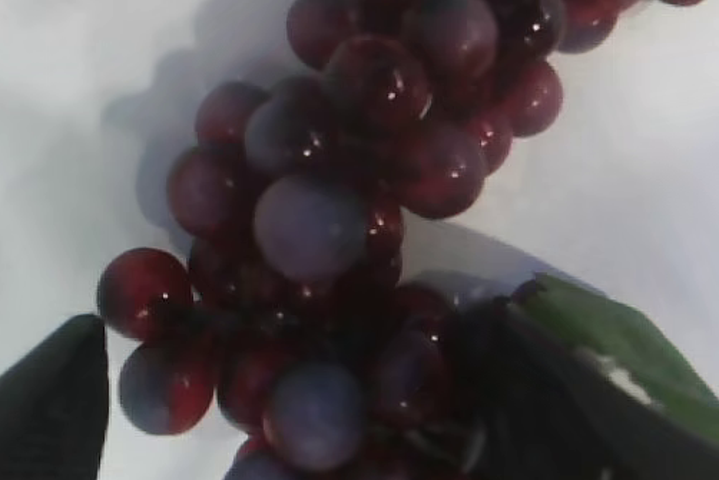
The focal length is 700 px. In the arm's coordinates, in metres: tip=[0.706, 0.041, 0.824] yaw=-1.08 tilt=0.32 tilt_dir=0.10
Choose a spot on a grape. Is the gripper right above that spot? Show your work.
Grape: pixel (317, 409)
Spot straight below the gripper: (297, 362)
Error right in the image: about 0.003 m
Error up in the image: about -0.006 m
Image right, in the arm's axes = (cos(yaw), sin(yaw)) = (cos(-1.08), sin(-1.08)) = (0.471, -0.882)
Image up, in the arm's axes = (-sin(yaw), cos(yaw)) = (0.882, 0.471)
Move = error right * image right + error up * image up = 0.003 * (0.471, -0.882) + (-0.006) * (0.882, 0.471) = (-0.004, -0.005) m
Goal = tip + move = (0.706, 0.041) + (-0.004, -0.005) = (0.702, 0.036) m
Length of the move = sqrt((-0.004)^2 + (-0.005)^2) = 0.006 m
Lined up (within 0.02 m)? 0.006 < 0.02, so yes
